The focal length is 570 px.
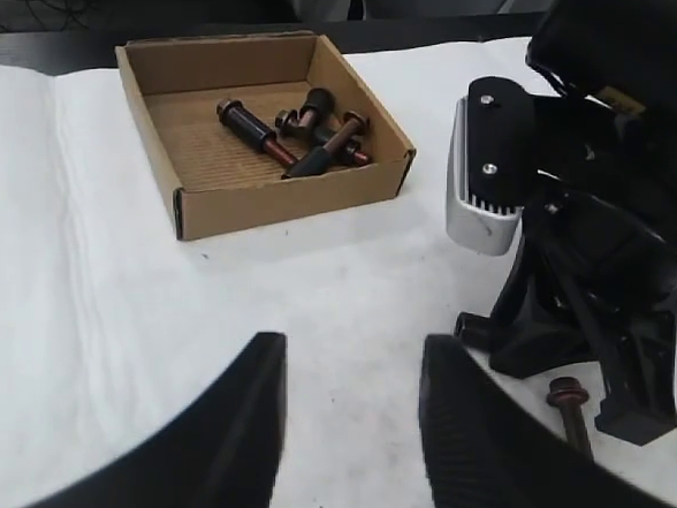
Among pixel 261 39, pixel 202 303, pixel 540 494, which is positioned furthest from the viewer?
pixel 261 39

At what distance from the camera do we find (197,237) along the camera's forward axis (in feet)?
1.064

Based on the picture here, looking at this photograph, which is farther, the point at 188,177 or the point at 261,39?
the point at 261,39

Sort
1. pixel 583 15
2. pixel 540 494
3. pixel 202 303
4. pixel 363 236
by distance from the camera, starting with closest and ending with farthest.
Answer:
pixel 540 494 < pixel 583 15 < pixel 202 303 < pixel 363 236

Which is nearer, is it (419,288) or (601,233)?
(601,233)

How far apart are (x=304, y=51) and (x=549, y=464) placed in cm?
41.2

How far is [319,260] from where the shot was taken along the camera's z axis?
33.0 cm

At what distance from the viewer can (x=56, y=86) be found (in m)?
0.398

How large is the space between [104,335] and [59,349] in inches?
0.76

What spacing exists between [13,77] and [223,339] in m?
0.257

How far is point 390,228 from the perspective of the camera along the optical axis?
35.8 centimetres

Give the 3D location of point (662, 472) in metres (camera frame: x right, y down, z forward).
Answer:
(0.153, 0.103, 0.274)

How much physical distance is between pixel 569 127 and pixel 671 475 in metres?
0.181

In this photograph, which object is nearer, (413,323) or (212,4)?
(413,323)

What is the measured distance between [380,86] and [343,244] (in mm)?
192

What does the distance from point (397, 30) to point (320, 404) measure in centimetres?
41.2

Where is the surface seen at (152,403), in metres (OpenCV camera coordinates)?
(-0.082, 0.066, 0.257)

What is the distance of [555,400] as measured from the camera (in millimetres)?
286

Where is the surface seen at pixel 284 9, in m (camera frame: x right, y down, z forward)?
(-0.187, -0.853, 1.953)

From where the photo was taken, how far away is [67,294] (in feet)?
0.947

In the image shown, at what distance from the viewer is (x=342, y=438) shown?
0.855 feet

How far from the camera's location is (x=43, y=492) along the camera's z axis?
0.228 metres

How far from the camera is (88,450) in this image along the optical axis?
0.240m
